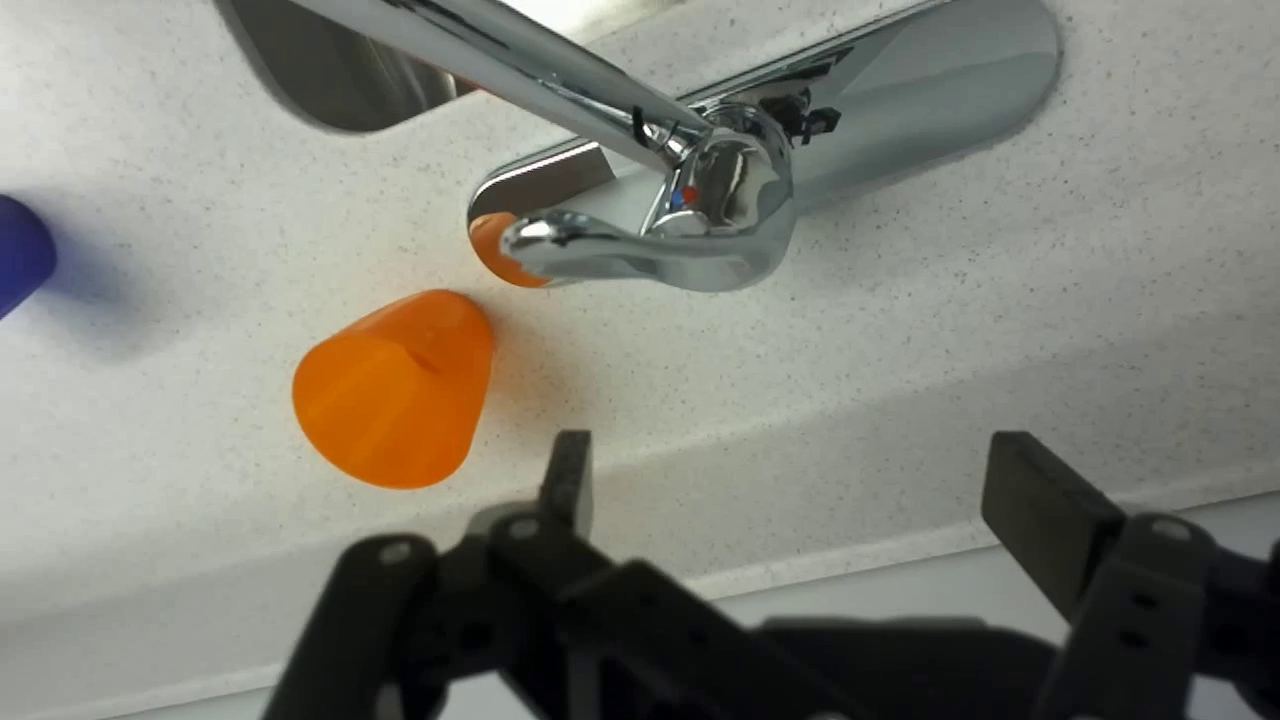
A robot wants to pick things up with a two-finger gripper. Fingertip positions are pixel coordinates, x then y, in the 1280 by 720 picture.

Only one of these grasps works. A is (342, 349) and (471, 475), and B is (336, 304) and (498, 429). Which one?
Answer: B

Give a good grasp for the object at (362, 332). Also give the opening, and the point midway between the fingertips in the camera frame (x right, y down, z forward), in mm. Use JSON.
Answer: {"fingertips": [[319, 326], [483, 446]], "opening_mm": 90, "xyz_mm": [-109, 12, 333]}

